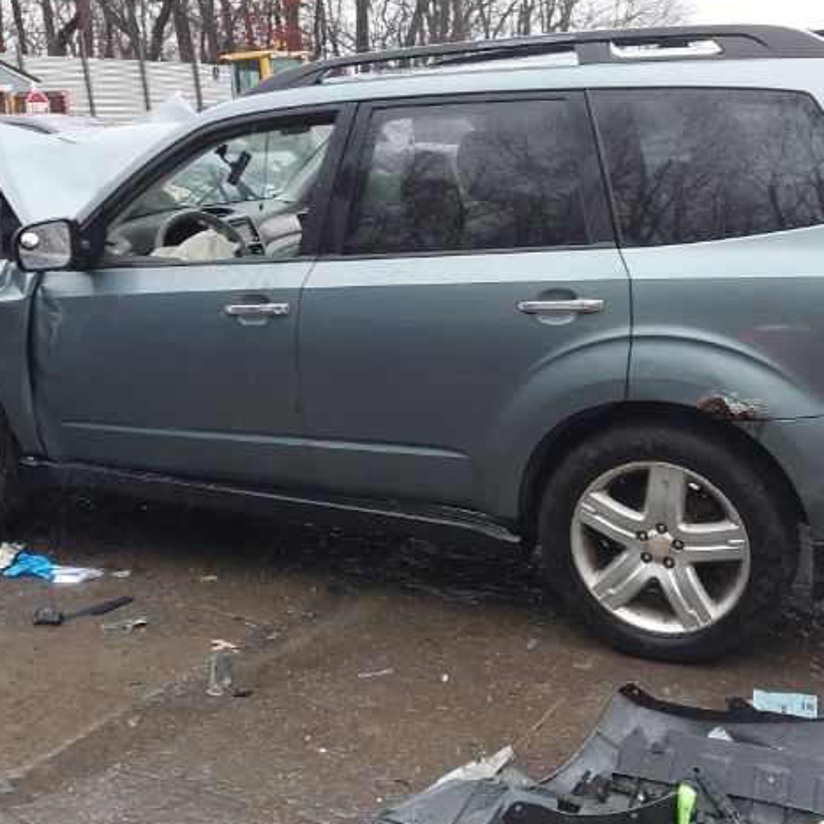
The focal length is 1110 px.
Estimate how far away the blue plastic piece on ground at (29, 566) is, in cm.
435.0
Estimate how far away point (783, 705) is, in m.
3.121
